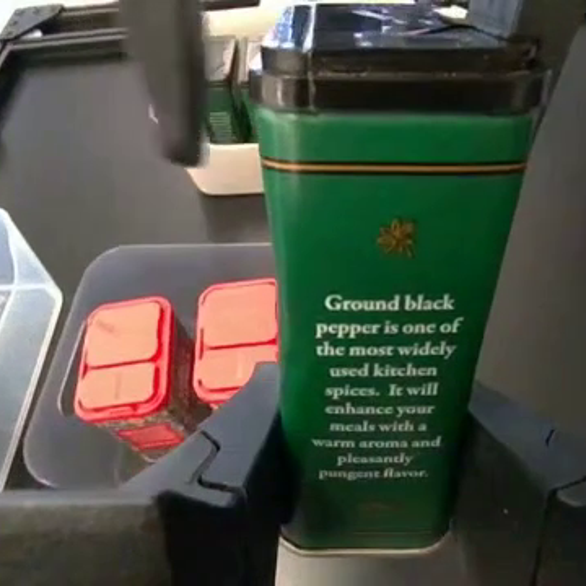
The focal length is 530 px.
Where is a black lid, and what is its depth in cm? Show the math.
Location: (354, 56)
Endpoints: (261, 54), (536, 61)
Size in pixels = sqrt((536 - 261)^2 + (61 - 54)^2) = 275 px
Physical size ≈ 3.0 cm
Depth = focal length * physical size / size in pixels = 530 * 3.0 / 275 = 5.8 cm
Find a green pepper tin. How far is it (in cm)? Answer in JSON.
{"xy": [396, 96], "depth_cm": 5.7}
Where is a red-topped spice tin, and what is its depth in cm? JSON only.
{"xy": [135, 399], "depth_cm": 25.5}
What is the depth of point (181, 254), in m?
0.310
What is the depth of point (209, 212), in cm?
43.2
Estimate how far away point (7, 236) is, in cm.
36.0
